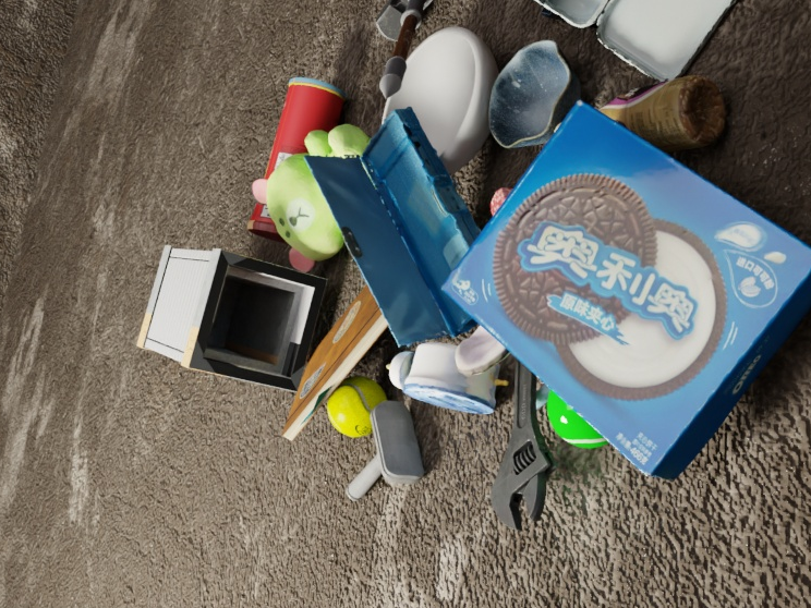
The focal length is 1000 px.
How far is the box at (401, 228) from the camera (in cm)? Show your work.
Opposite edges: (369, 141), (466, 332)
True size ≈ 21.4 cm
Size in pixels = √((466 − 369)² + (332 − 141)²) = 214 px
Distance = focal length × true size / size in pixels = 1000 × 21.4 / 214 = 100.0 cm
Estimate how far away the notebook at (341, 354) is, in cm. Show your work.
Opposite edges: (381, 311), (282, 433)
True size ≈ 17.6 cm
Size in pixels = √((381 − 282)² + (433 − 311)²) = 157 px
Distance = focal length × true size / size in pixels = 1000 × 17.6 / 157 = 112.1 cm
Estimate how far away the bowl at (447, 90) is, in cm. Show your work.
Opposite edges: (457, 27), (384, 122)
True size ≈ 13.3 cm
Size in pixels = √((457 − 384)² + (122 − 27)²) = 120 px
Distance = focal length × true size / size in pixels = 1000 × 13.3 / 120 = 110.8 cm
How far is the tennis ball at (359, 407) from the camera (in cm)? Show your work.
Opposite edges: (367, 377), (340, 433)
True size ≈ 6.7 cm
Size in pixels = √((367 − 340)² + (433 − 377)²) = 62 px
Distance = focal length × true size / size in pixels = 1000 × 6.7 / 62 = 108.1 cm
